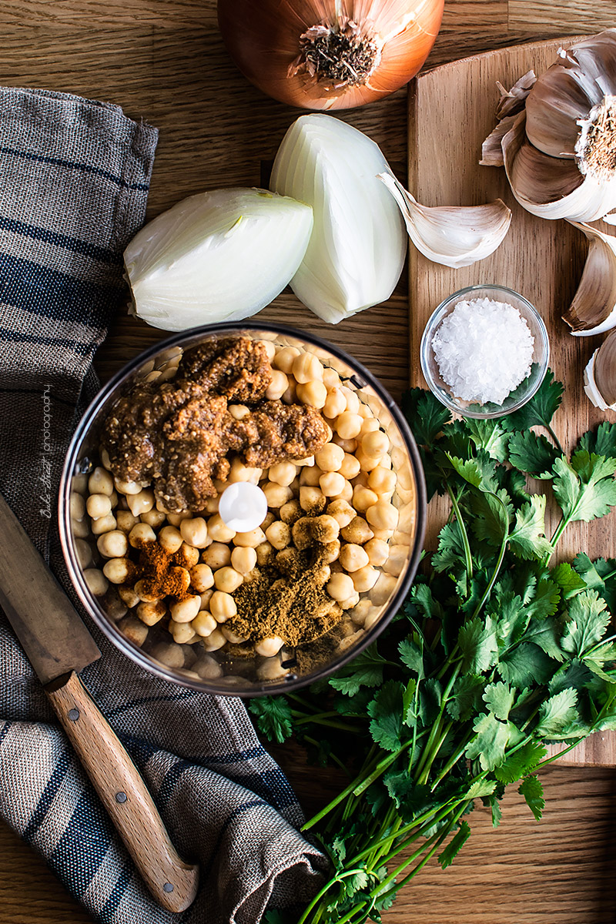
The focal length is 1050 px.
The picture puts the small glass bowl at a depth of 42.6 cm.
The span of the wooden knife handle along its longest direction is 10.1 cm.
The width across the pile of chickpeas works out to 12.6 cm.
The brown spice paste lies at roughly 37.0 cm from the camera.
